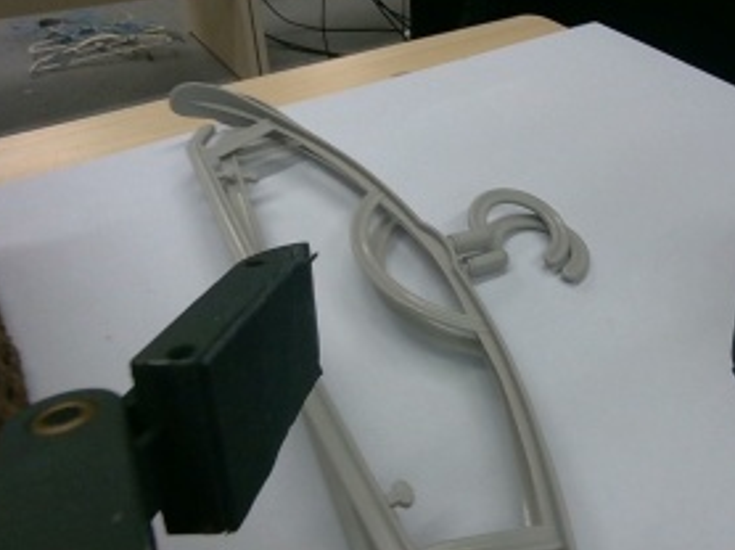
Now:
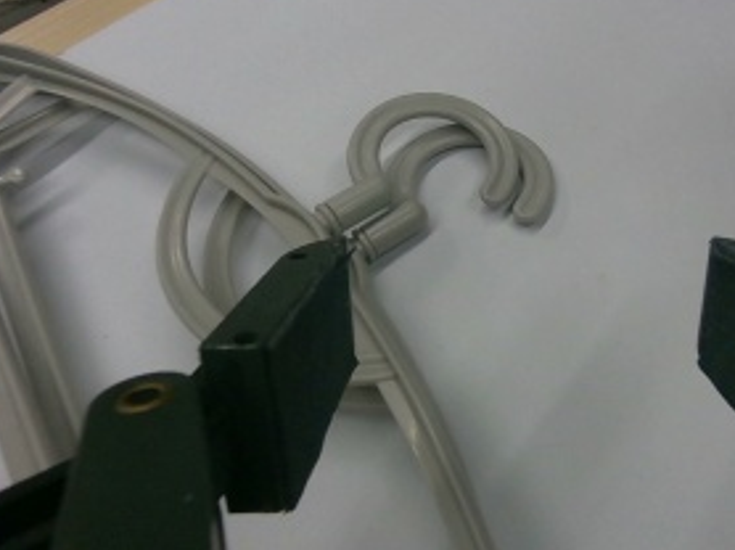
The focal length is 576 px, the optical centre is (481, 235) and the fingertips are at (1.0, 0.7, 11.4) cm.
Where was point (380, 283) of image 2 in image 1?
[477, 292]
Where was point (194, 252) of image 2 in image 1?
[369, 248]
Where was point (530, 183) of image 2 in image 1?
[574, 258]
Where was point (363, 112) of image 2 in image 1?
[478, 191]
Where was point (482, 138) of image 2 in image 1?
[548, 225]
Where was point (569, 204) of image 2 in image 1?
[598, 275]
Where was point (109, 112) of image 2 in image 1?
[313, 152]
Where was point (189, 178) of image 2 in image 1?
[368, 204]
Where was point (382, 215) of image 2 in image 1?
[479, 253]
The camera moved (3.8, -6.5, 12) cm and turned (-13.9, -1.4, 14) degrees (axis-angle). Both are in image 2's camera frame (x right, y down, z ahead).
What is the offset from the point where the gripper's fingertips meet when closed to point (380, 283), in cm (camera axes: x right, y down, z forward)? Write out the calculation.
Same point in image 1: (477, 292)
Lens distortion: small
Corrected for the turn = (477, 292) rotated by (13.9, 1.4, -14) degrees = (488, 150)
Disparity in y = 150 - 283 = -133 px
Pixels from centre = 150 - 235 = -85 px
Depth = (focal length · move down - pixels from centre · move ahead) / disparity = (576 · (-6.5) - (-85) · 12) / (-133) = (-3744 - (-1020)) / (-133) = -2724 / (-133) = 20.5 cm
Right of the camera = (x - centre x) · depth / focal length = (380 - 481) · 20.5 / 576 = -3.6 cm
Down from the camera = (y - centre y) · depth / focal length = (283 - 235) · 20.5 / 576 = 1.7 cm
Offset = (right, down, depth) - fingertips = (-3.6, 1.7, 20.5) - (1.0, 0.7, 11.4) = (-4.6, 1.0, 9.1) cm
Between the fingers? no
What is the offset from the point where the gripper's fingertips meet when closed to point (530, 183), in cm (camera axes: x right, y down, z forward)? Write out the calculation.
Same point in image 1: (574, 258)
Lens distortion: small
Corrected for the turn = (574, 258) rotated by (13.9, 1.4, -14) degrees = (576, 92)
Disparity in y = 92 - 183 = -91 px
Pixels from centre = 92 - 235 = -143 px
Depth = (focal length · move down - pixels from centre · move ahead) / disparity = (576 · (-6.5) - (-143) · 12) / (-91) = (-3744 - (-1716)) / (-91) = -2028 / (-91) = 22.3 cm
Right of the camera = (x - centre x) · depth / focal length = (530 - 481) · 22.3 / 576 = 1.9 cm
Down from the camera = (y - centre y) · depth / focal length = (183 - 235) · 22.3 / 576 = -2.0 cm
Offset = (right, down, depth) - fingertips = (1.9, -2.0, 22.3) - (1.0, 0.7, 11.4) = (0.9, -2.7, 10.9) cm
Between the fingers? no
